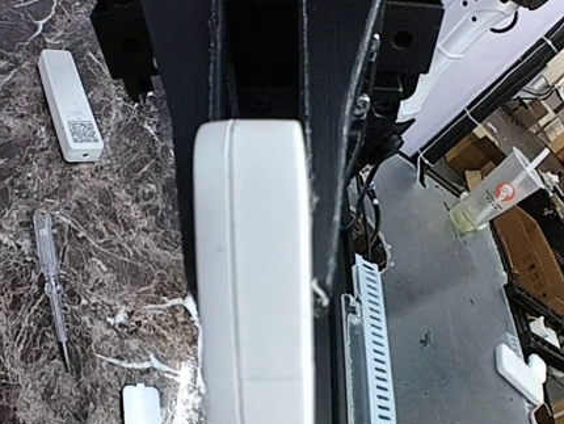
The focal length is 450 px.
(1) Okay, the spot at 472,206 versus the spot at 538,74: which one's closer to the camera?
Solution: The spot at 538,74
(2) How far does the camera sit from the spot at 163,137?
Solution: 476 millimeters
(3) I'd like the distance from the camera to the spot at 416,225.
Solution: 706 millimeters
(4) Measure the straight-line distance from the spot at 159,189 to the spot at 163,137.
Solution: 78 millimeters
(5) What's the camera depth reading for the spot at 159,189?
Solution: 426 millimeters
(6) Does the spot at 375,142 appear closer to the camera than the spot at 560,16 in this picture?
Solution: Yes
